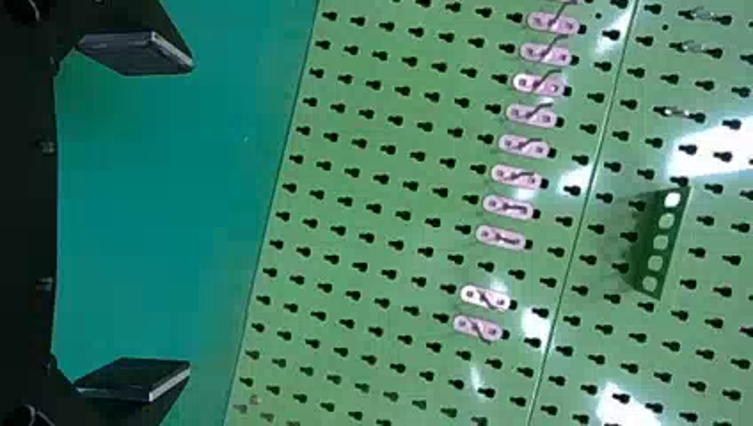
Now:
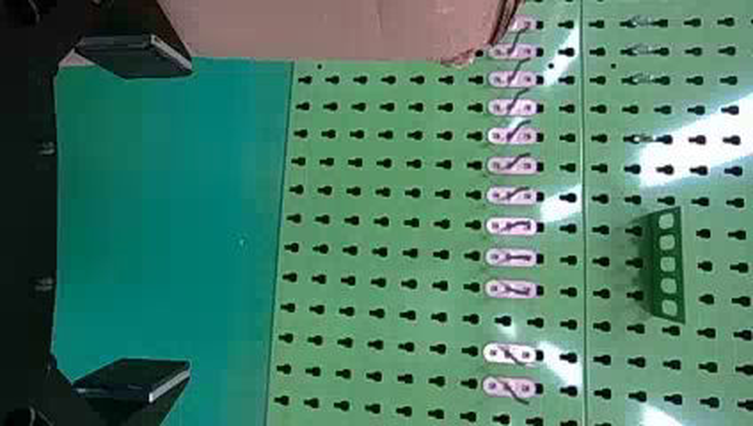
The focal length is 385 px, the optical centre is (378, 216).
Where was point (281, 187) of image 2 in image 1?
[295, 94]
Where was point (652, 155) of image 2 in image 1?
[679, 131]
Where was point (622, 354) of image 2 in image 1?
[592, 319]
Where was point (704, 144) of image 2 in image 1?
[737, 130]
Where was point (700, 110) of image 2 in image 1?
[744, 93]
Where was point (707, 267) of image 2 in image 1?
[699, 253]
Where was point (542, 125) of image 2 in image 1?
[572, 78]
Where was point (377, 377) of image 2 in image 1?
[356, 295]
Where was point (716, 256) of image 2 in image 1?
[712, 244]
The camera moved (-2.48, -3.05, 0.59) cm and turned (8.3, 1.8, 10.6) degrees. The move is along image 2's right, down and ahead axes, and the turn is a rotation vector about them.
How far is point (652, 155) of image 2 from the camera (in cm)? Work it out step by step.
Match in image 1: (679, 131)
Lens distortion: small
Without the rotation = (679, 131) rotated by (-8.3, -1.8, -10.6) degrees = (637, 139)
Parallax in y = 139 - 155 = -16 px
Pixels from centre = 139 - 216 = -77 px
Depth = (focal length · move down - pixels from centre · move ahead) / parallax = (385 · (-3.05) - (-77) · 0.59) / (-16) = (-1174.25 - (-45.43)) / (-16) = -1128.82 / (-16) = 70.6 cm
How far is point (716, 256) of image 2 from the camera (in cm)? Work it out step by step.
Match in image 1: (712, 244)
Lens distortion: small
Without the rotation = (712, 244) rotated by (-8.3, -1.8, -10.6) degrees = (699, 239)
Parallax in x = 699 - 716 = -17 px
Pixels from centre = 699 - 378 = 321 px
Depth = (focal length · move right - pixels from centre · move ahead) / parallax = (385 · (-2.48) - 321 · 0.59) / (-17) = (-954.8 - 189.39) / (-17) = -1144.19 / (-17) = 67.3 cm
